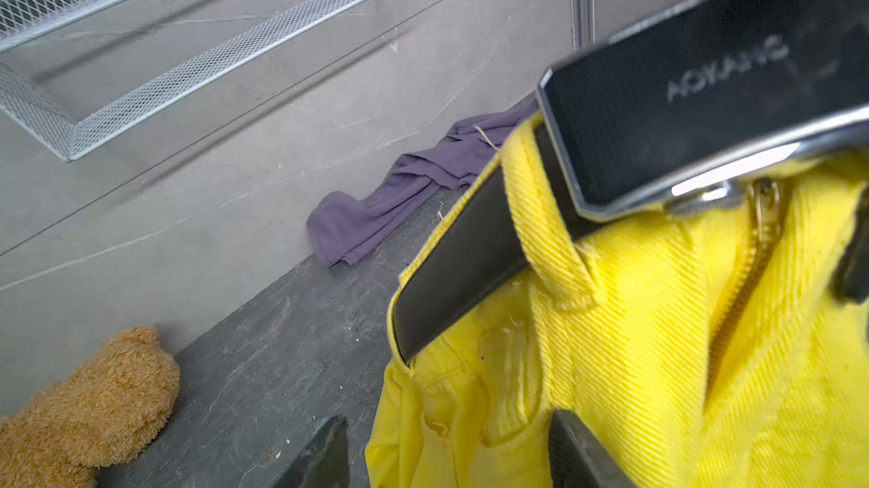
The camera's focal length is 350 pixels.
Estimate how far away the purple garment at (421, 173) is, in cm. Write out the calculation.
Real span: about 43.5 cm
Edges: (313, 249), (517, 107)
Span in pixels = sqrt((517 - 313)^2 + (249 - 107)^2) = 249 px
Distance from the camera = focal length * real span / span in pixels = 350 * 43.5 / 249 = 61.1 cm
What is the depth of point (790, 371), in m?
0.091
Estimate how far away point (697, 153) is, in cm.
6.7
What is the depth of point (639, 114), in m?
0.073
